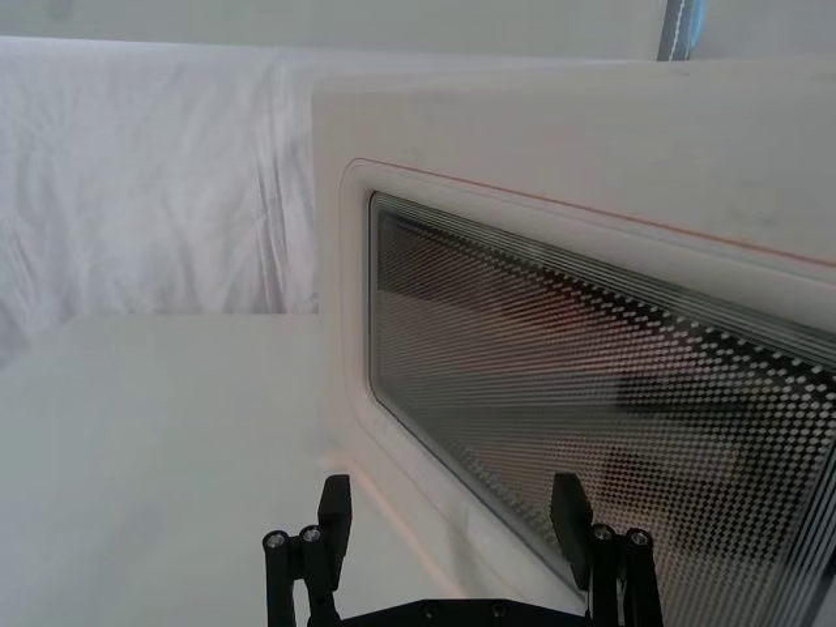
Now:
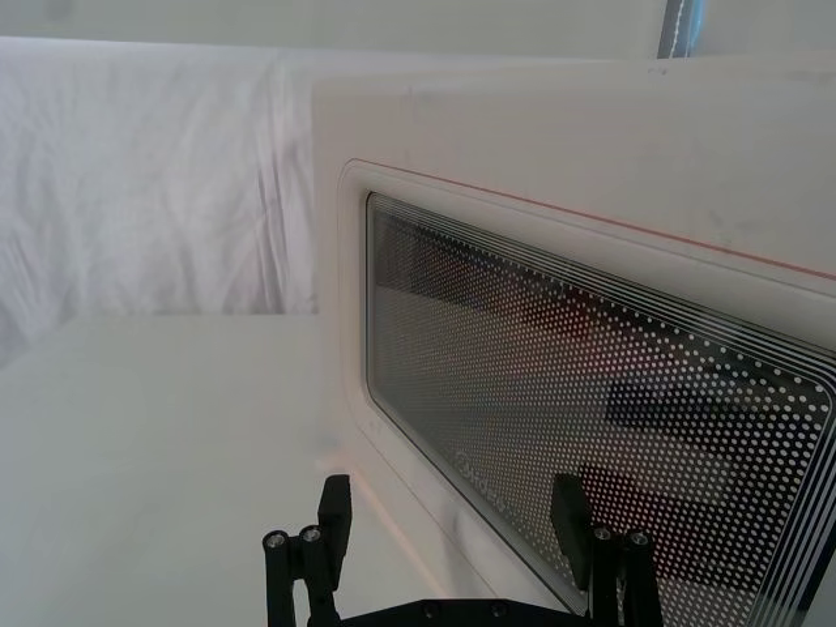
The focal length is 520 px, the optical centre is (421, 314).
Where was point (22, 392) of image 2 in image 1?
[23, 391]
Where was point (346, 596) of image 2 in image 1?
[347, 594]
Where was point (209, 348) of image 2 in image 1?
[210, 347]
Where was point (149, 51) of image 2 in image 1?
[150, 51]
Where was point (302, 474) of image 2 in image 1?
[303, 473]
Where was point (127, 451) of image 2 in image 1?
[128, 450]
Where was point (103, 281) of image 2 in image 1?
[104, 280]
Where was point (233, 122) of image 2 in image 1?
[233, 121]
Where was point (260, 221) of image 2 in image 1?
[260, 220]
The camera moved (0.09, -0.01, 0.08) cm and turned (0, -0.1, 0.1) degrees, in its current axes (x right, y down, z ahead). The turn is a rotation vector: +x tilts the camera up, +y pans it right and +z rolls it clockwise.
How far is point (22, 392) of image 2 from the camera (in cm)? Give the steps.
In image 1: (23, 391)
Lens distortion: small
Without the rotation = (23, 391) rotated by (0, 0.1, -0.1) degrees = (25, 392)
Disparity in x = 25 - 22 = 3 px, too small to triangulate
Estimated depth ~ 45.3 cm
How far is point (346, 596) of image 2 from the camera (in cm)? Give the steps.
In image 1: (347, 594)
Lens distortion: small
Without the rotation = (347, 594) rotated by (0, 0.1, -0.1) degrees = (348, 594)
Disparity in x = 348 - 346 = 2 px, too small to triangulate
Estimated depth ~ 27.8 cm
